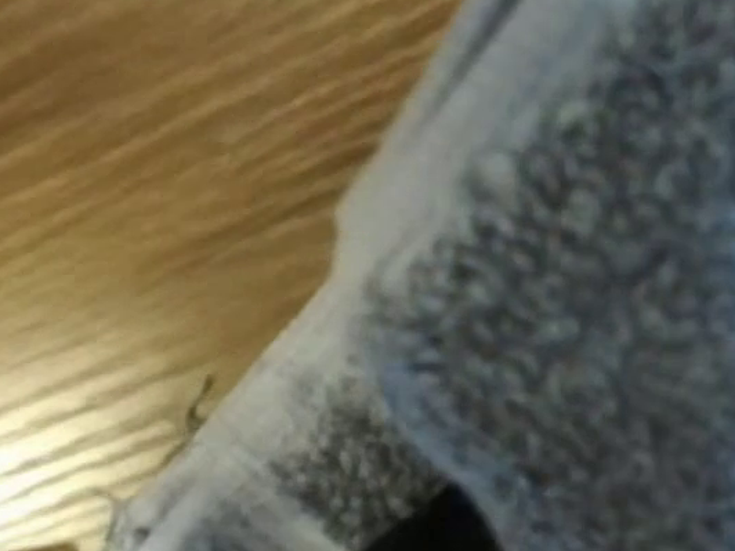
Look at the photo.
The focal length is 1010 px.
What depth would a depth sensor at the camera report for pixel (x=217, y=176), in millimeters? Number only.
137

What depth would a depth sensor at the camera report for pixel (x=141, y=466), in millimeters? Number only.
156

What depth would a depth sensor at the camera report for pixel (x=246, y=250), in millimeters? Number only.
139

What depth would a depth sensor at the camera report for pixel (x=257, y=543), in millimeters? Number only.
151

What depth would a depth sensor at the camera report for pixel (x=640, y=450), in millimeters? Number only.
129

